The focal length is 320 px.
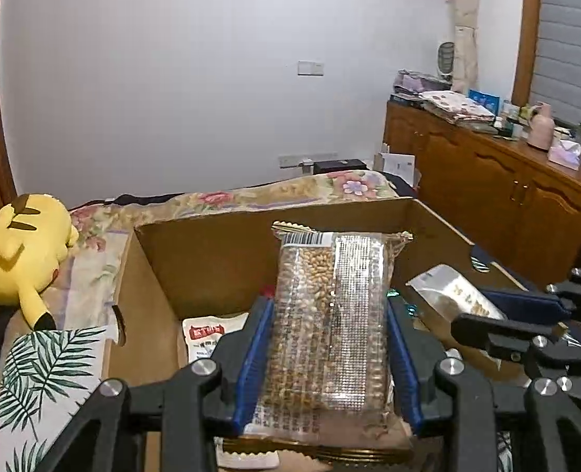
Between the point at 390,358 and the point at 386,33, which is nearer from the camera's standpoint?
the point at 390,358

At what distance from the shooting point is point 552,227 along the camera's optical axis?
3.411 feet

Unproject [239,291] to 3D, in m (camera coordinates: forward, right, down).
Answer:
(0.346, -0.057, 0.061)

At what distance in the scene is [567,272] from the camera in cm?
98.9

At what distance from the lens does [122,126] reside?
5.240ft

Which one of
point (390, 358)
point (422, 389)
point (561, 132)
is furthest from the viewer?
point (561, 132)

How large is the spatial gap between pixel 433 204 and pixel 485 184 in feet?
1.47

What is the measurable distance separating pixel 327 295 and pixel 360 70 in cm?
211.9

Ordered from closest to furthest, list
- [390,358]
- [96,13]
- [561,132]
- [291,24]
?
[390,358]
[561,132]
[96,13]
[291,24]

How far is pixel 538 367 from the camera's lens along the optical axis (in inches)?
3.81

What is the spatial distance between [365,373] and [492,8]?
226.2 centimetres

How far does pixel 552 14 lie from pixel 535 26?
152 mm

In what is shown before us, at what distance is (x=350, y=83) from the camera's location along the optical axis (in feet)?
6.25

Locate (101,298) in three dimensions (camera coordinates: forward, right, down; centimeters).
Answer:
(71.4, -48.7, 16.2)

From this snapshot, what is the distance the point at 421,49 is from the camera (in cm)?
188.2

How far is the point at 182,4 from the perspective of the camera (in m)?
1.34

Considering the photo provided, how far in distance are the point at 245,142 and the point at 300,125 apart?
1.204 ft

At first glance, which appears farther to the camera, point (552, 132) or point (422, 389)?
point (552, 132)

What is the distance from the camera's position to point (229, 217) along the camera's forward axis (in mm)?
303

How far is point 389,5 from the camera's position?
1655 mm

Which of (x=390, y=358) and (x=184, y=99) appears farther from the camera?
(x=184, y=99)

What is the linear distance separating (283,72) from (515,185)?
142.8 centimetres

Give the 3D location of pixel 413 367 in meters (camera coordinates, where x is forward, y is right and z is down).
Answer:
(0.078, 0.032, 0.036)
